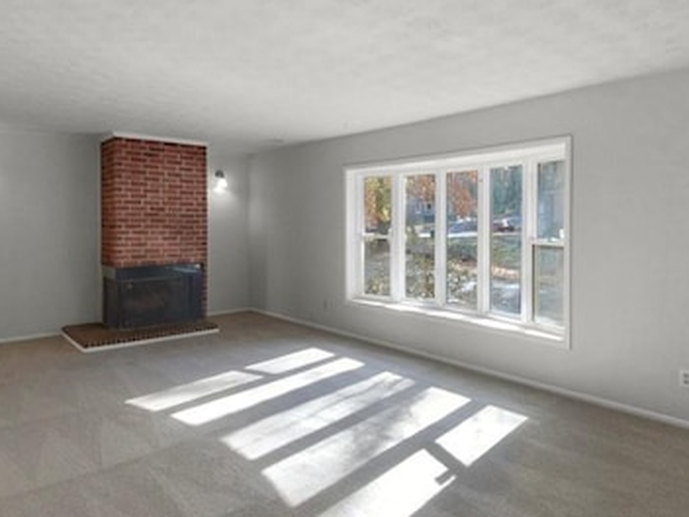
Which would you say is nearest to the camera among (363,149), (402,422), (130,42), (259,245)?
(130,42)

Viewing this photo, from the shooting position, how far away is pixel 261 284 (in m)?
7.61

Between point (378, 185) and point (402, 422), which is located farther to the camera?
point (378, 185)

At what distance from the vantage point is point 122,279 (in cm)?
612

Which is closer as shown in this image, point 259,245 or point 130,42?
point 130,42

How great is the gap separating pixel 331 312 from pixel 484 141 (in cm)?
285

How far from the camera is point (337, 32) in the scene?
108 inches

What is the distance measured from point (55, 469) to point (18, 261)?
12.4ft

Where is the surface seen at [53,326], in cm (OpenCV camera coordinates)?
(-338, 76, 632)

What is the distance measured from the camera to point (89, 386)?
14.5 ft

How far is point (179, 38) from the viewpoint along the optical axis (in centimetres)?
285

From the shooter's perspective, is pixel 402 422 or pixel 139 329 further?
pixel 139 329

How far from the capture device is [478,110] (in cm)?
462

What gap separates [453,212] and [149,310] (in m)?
3.69

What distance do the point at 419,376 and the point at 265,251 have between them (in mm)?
3543

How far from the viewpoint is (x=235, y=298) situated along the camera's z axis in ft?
25.4

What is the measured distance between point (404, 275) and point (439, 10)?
371 cm

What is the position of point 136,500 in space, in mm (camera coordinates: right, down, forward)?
(-1016, 1172, 2698)

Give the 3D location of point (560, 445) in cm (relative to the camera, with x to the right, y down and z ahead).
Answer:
(131, 112, 326)

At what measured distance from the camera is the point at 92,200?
21.1ft

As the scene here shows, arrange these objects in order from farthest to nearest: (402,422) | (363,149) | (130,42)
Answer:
(363,149)
(402,422)
(130,42)

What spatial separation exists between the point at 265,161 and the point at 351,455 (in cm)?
507

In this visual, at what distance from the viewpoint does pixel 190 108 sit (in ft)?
15.3
